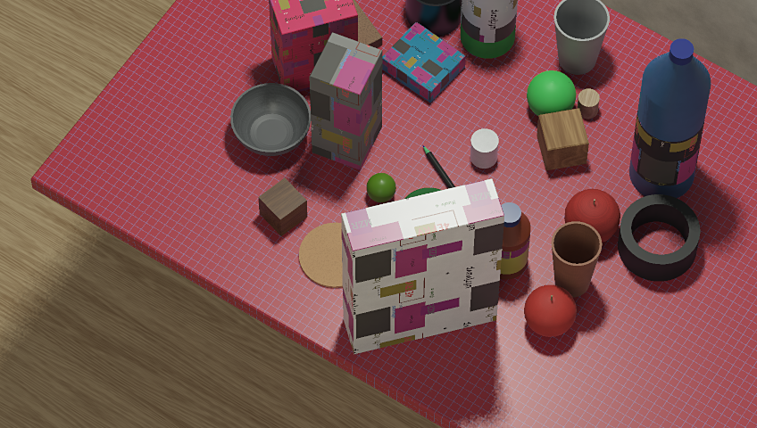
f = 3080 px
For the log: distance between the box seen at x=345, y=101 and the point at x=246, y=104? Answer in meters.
~0.21 meters
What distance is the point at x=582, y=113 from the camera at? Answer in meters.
~4.17 meters
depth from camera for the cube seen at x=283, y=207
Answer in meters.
~4.06 meters
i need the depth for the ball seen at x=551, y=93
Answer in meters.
~4.12 meters
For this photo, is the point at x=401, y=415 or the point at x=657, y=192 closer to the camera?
The point at x=657, y=192
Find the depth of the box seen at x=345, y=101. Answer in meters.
~3.99 meters
